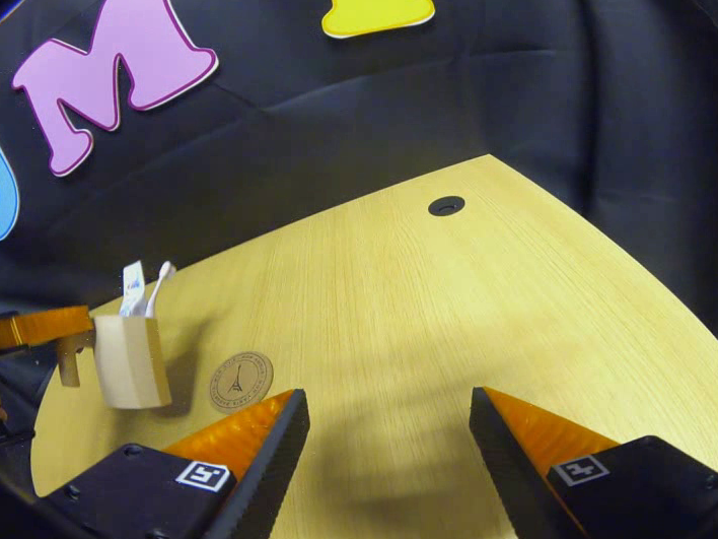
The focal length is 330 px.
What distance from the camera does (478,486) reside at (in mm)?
158

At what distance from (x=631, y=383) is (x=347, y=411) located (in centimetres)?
22.5

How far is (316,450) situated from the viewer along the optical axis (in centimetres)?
22.5

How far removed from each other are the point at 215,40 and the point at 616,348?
0.60m

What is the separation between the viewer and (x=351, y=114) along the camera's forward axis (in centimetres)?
44.8

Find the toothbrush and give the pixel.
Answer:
[164, 273]

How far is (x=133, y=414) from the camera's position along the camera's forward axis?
0.33 meters

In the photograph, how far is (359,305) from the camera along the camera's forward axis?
35.4 cm

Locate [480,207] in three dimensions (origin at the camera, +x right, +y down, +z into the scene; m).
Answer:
(0.163, -0.094, 0.413)

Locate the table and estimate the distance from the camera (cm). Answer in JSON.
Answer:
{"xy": [433, 307], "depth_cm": 31.1}

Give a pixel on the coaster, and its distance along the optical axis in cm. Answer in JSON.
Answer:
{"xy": [239, 381], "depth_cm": 31.8}

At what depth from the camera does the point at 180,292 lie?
1.833 ft

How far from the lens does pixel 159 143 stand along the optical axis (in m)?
0.41

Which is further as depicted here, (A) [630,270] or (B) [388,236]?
(B) [388,236]

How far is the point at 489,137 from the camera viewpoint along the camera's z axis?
1.650ft

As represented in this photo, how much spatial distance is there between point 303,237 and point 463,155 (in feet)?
1.07

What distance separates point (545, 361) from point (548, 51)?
542mm

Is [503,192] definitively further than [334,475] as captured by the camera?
Yes

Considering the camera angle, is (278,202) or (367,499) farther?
(278,202)

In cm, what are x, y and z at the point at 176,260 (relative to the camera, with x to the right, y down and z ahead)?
(-38.7, -1.8, 62.0)
